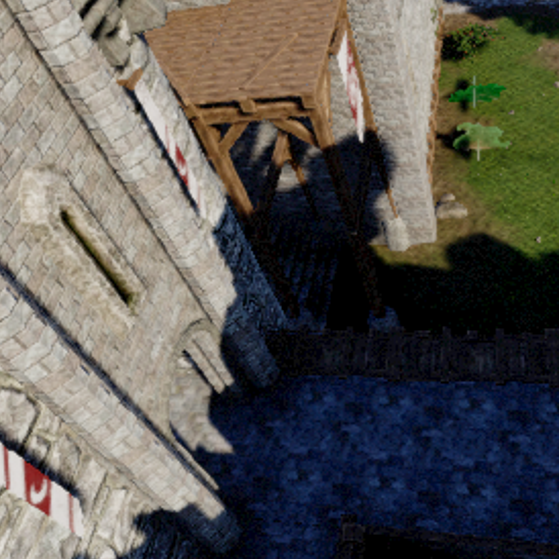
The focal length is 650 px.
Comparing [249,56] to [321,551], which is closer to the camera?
[321,551]

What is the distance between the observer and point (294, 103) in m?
13.1

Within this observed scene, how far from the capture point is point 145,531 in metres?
10.3

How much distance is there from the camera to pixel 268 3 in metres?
15.2

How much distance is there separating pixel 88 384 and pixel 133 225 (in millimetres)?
2566

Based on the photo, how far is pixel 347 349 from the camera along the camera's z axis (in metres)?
13.5

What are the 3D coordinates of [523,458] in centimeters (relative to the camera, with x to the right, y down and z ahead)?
(417, 292, 1139)

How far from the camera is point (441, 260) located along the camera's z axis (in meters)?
21.3

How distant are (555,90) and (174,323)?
20606 mm

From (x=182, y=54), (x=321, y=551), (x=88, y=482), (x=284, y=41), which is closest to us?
(x=88, y=482)

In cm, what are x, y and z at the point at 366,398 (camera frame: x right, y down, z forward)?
(171, 216, 1289)

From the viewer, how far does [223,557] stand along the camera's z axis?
39.6 ft

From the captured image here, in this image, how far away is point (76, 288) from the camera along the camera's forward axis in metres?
8.44

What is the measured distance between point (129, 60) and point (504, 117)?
1916 cm

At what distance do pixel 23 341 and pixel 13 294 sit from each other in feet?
1.77

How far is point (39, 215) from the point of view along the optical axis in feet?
24.9

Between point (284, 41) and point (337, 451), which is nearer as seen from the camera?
point (337, 451)

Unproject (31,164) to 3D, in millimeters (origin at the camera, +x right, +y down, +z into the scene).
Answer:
(-2812, -1375, 7584)

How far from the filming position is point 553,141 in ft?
75.7

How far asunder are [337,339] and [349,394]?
49.6 inches

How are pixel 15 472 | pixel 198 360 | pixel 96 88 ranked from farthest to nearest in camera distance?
pixel 198 360 > pixel 96 88 > pixel 15 472

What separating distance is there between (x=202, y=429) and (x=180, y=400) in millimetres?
888

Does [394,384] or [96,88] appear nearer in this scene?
[96,88]
